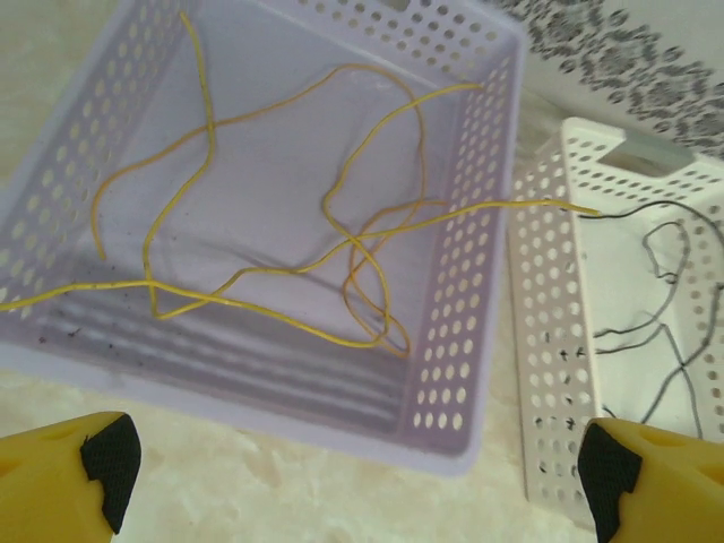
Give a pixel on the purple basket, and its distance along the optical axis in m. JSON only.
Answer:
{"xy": [453, 341], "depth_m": 0.283}

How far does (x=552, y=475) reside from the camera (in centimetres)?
29.7

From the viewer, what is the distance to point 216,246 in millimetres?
300

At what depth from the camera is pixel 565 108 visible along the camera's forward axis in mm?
459

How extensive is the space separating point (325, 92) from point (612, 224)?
0.986 ft

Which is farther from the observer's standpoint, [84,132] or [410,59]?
[410,59]

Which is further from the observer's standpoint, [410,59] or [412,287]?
[410,59]

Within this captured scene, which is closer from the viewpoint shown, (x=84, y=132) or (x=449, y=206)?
(x=84, y=132)

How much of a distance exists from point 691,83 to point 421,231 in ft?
0.951

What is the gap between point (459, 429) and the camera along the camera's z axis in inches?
9.63

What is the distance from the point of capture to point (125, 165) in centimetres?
29.6

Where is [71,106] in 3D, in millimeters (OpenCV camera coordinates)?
(-142, -84, 220)

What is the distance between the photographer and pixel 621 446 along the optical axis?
81 millimetres

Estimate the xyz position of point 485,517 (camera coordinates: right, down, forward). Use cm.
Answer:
(9.2, 17.0, 31.0)

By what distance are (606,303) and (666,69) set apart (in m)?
0.216

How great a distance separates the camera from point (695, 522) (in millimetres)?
64

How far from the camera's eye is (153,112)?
31.4 cm

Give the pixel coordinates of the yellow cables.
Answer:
(373, 232)

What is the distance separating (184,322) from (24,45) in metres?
0.221
